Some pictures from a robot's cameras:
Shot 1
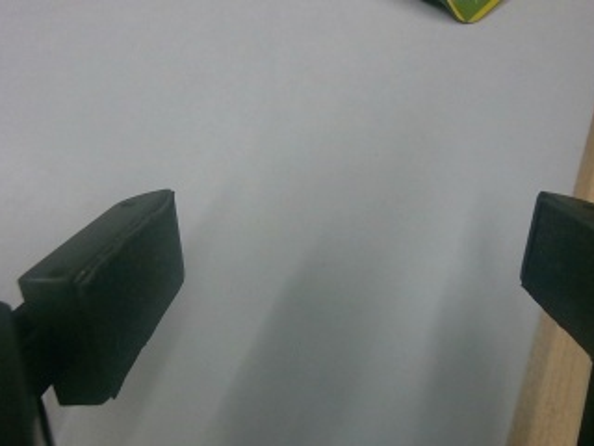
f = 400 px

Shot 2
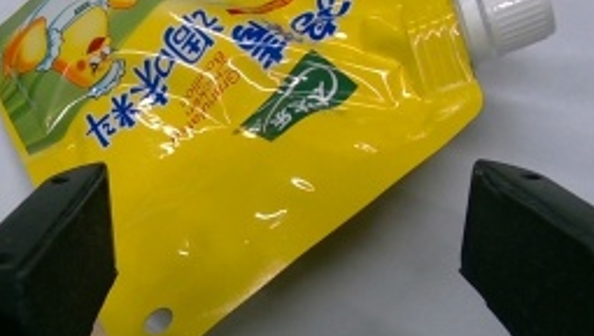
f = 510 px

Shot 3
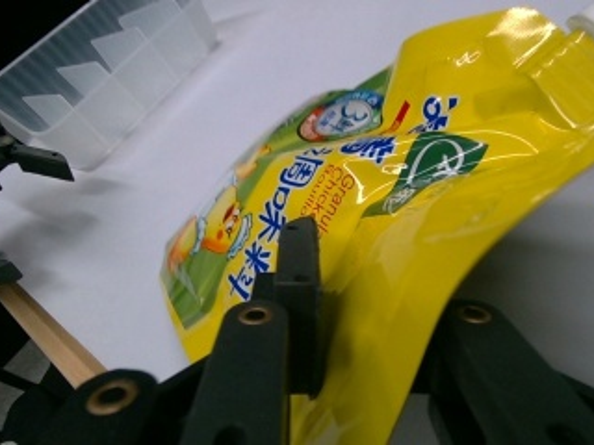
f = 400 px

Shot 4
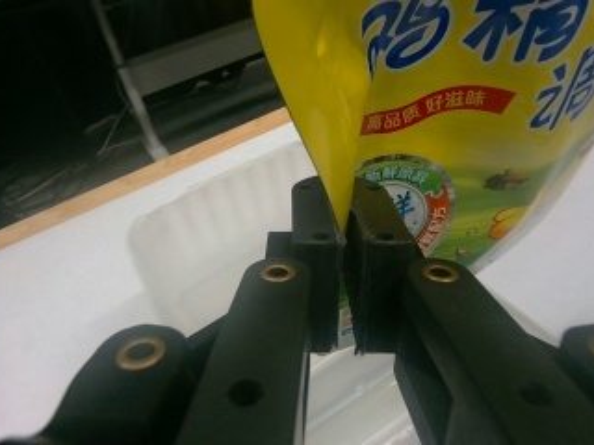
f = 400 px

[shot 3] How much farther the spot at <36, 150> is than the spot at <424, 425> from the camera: 21.3 cm.
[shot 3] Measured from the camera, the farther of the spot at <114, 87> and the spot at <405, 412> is the spot at <114, 87>.
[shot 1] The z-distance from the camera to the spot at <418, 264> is 12.2 cm.
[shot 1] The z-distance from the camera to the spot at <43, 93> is 19.0 cm.
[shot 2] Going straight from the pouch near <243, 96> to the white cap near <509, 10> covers 8.7 cm.
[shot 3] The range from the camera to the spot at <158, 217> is 27.4 cm.
